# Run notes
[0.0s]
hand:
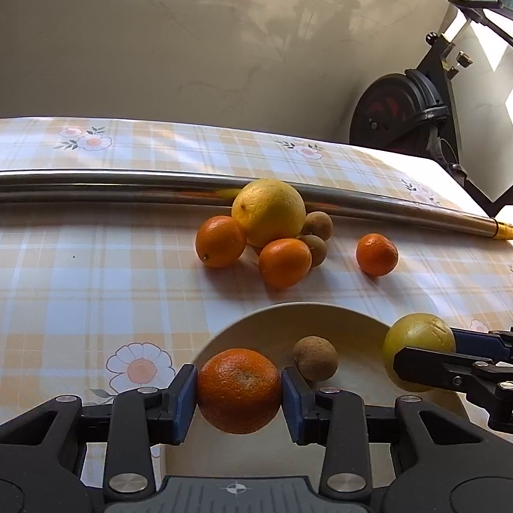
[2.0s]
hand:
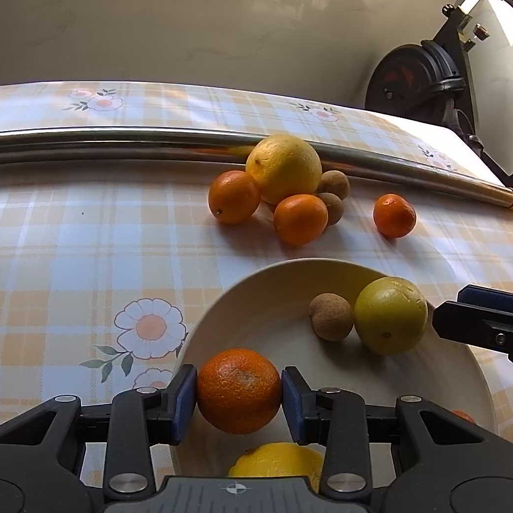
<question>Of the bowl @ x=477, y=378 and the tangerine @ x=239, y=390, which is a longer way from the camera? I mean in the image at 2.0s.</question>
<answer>The more distant is the bowl.</answer>
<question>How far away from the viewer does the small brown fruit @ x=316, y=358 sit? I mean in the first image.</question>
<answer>Its depth is about 215 millimeters.</answer>
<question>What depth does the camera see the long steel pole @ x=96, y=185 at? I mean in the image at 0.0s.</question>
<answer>Looks like 278 millimeters.</answer>
